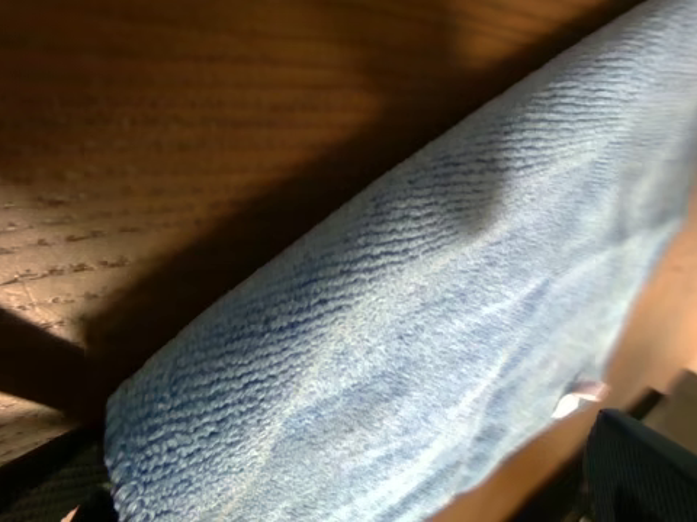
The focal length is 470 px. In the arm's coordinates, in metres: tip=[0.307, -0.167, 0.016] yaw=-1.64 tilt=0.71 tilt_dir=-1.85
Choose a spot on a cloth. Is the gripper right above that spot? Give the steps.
Cloth: pixel (339, 399)
Spot straight below the gripper: (308, 373)
Gap right in the image ~ 0.010 m
Gap up in the image ~ -0.018 m
Image right, in the arm's axes = (cos(yaw), sin(yaw)) = (cos(-1.64), sin(-1.64)) = (-0.069, -0.998)
Image up, in the arm's axes = (-sin(yaw), cos(yaw)) = (0.998, -0.069)
Move = gap right * image right + gap up * image up = 0.010 * (-0.069, -0.998) + (-0.018) * (0.998, -0.069) = (-0.019, -0.009) m
Goal = tip + move = (0.307, -0.167) + (-0.019, -0.009) = (0.288, -0.176) m
Length of the move = sqrt((-0.019)**2 + (-0.009)**2) = 0.021 m
Lined up (within 0.02 m)? 0.021 >= 0.02, so no
